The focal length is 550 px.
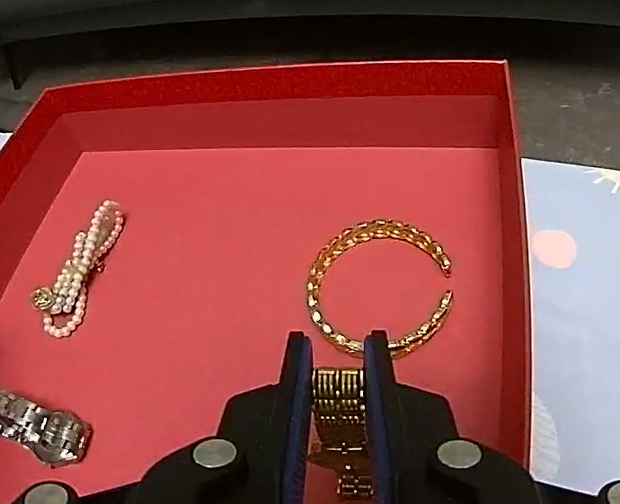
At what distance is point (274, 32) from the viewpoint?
1086 mm

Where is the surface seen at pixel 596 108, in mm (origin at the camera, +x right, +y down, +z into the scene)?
(458, -224, 780)

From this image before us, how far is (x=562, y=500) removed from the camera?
0.07m

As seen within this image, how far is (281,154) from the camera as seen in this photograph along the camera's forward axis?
271 mm

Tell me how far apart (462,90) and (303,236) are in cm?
9.3

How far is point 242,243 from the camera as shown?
0.797 ft

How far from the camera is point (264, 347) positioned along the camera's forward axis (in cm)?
21.0

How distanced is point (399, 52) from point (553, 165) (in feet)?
2.63

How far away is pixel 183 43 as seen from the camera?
1.15 meters

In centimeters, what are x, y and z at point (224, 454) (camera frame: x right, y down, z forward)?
(-1.4, 3.2, 8.2)

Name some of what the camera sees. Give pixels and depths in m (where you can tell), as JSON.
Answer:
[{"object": "silver watch", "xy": [37, 425], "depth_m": 0.184}, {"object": "gold watch", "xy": [338, 411], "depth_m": 0.123}, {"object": "pearl strand", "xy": [80, 281]}, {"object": "red tray", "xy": [246, 84], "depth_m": 0.247}, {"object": "gold open bangle", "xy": [378, 281]}]

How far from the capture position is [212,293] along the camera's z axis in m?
0.23

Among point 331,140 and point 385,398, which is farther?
point 331,140

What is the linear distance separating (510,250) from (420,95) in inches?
3.42

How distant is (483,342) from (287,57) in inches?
36.83

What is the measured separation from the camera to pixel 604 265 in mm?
198

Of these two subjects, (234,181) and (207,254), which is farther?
(234,181)

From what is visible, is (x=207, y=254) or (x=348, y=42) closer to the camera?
(x=207, y=254)
